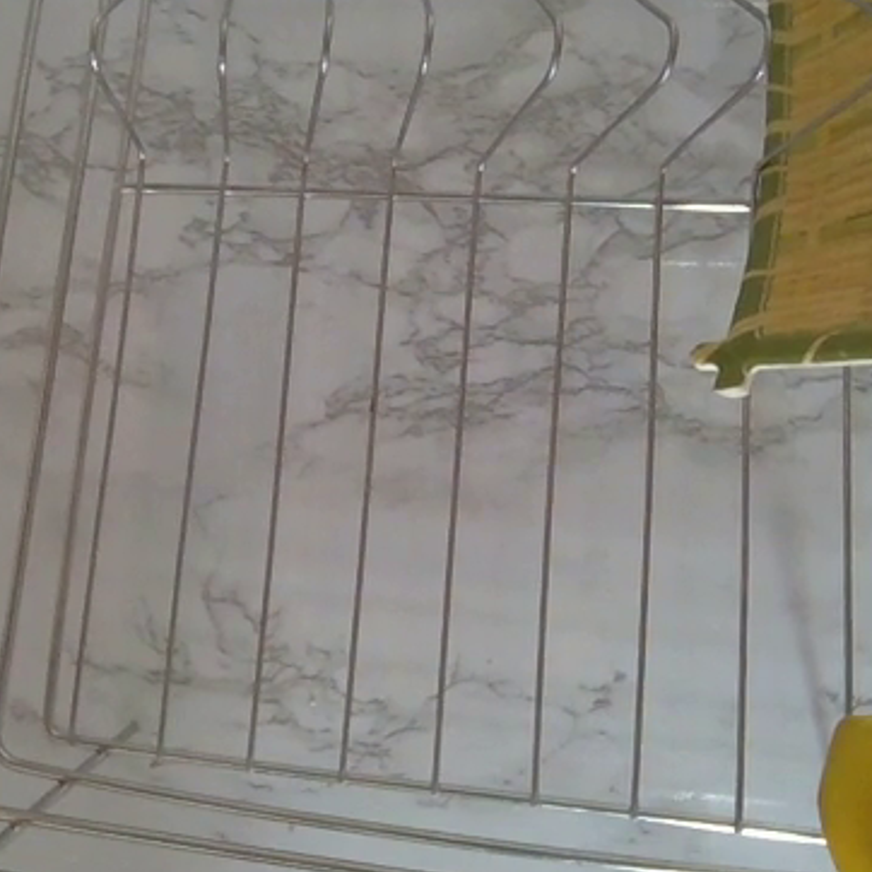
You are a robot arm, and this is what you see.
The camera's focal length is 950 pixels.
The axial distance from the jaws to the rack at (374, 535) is 21.5 cm.
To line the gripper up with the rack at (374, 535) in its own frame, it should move 0.6 cm to the right and 11.3 cm down.
